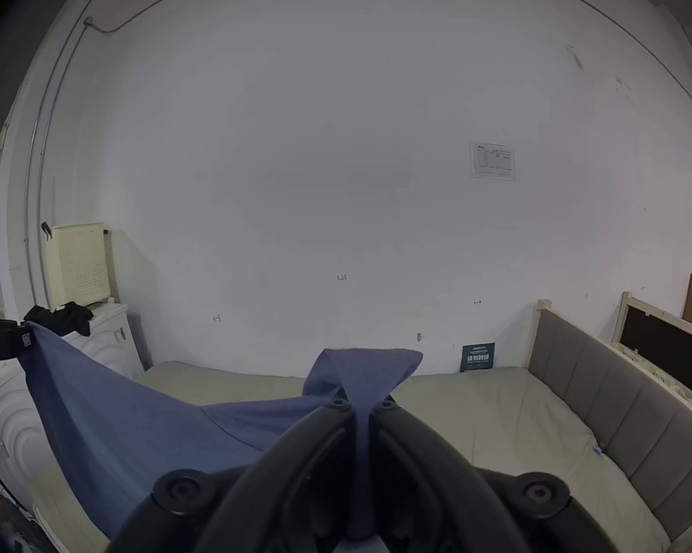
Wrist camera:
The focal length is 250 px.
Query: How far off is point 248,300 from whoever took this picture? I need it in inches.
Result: 43.9 in
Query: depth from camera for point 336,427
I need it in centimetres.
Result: 7.7 cm
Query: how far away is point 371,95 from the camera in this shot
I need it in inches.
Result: 34.9 in
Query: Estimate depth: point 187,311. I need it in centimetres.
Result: 116.4 cm
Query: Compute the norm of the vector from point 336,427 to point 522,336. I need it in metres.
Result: 1.324 m
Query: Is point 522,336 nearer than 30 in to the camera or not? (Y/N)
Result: N
